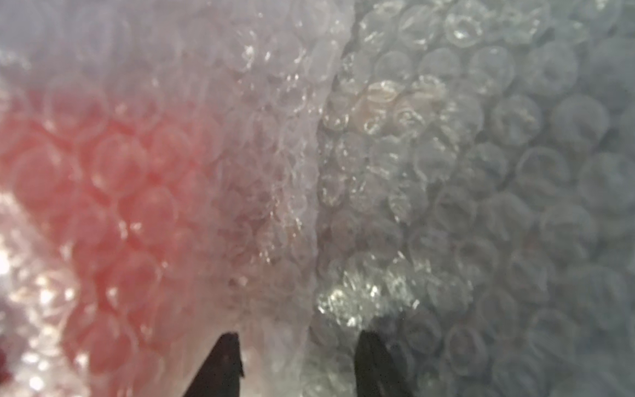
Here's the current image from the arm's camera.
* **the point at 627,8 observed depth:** 3 in
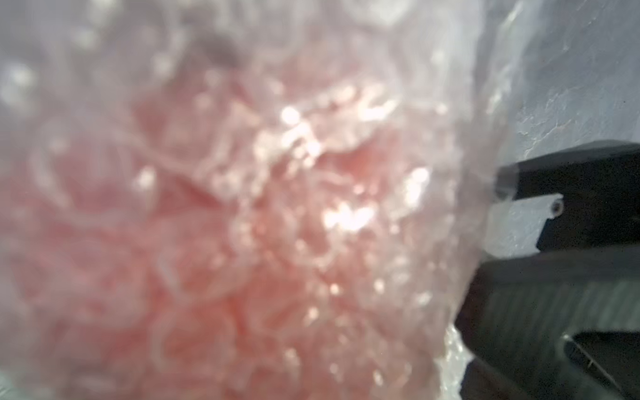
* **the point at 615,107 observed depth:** 14 in
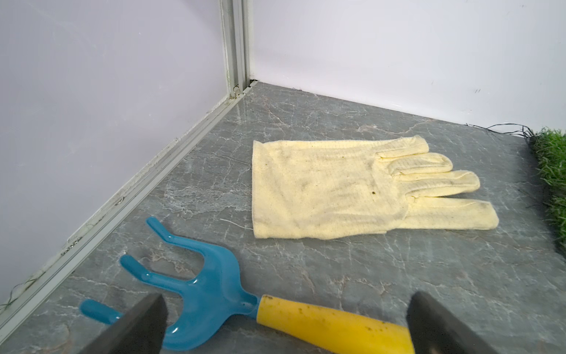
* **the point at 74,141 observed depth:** 9 in
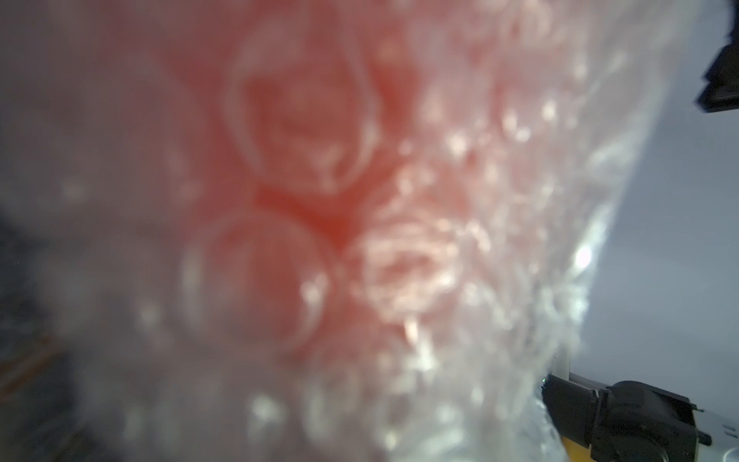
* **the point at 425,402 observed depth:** 3 in
